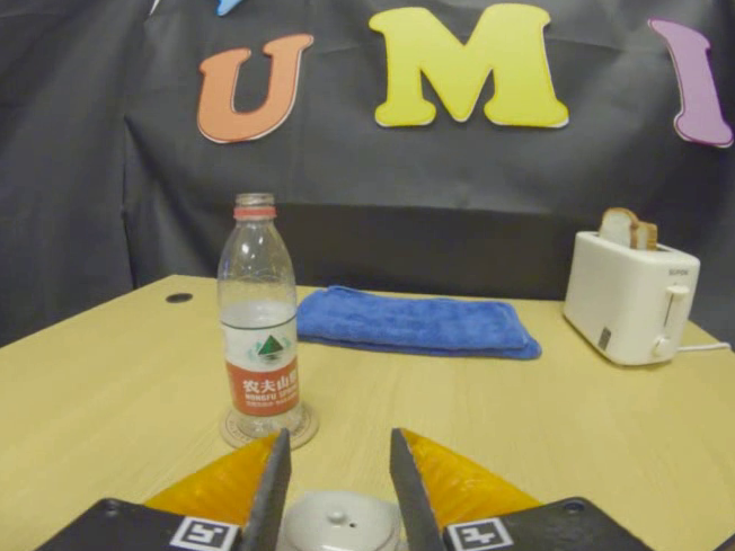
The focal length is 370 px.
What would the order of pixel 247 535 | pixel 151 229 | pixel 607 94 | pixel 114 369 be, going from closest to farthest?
pixel 247 535
pixel 114 369
pixel 607 94
pixel 151 229

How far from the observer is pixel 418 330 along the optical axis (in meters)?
0.492

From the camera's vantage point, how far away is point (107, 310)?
60.9 centimetres

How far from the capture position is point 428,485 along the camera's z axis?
95 millimetres

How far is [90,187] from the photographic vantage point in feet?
2.517

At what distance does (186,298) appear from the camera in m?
0.695

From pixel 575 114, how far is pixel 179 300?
2.864ft

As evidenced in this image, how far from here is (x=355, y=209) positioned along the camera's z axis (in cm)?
70.0

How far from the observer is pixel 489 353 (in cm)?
44.8

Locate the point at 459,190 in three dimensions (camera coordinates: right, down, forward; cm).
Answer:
(16.9, -17.3, 63.0)

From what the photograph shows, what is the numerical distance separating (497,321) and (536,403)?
191mm

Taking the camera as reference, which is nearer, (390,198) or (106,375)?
(106,375)

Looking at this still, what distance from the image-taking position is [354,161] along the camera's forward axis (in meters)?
0.687

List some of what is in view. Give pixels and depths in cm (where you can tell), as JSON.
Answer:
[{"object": "water bottle", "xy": [259, 317]}, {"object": "folded blue towel", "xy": [414, 322], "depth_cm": 51.9}, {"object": "round coaster", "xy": [307, 426], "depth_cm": 30.1}, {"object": "white teapot lid", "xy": [341, 527]}, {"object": "white toaster", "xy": [628, 300], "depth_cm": 37.0}, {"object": "wooden table", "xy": [93, 412], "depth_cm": 29.2}]

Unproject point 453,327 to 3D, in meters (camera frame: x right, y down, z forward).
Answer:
(0.123, 0.083, 0.502)

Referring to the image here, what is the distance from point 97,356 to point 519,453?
0.561m

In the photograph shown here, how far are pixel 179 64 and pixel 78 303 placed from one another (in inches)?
32.64

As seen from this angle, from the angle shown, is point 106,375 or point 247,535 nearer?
point 247,535
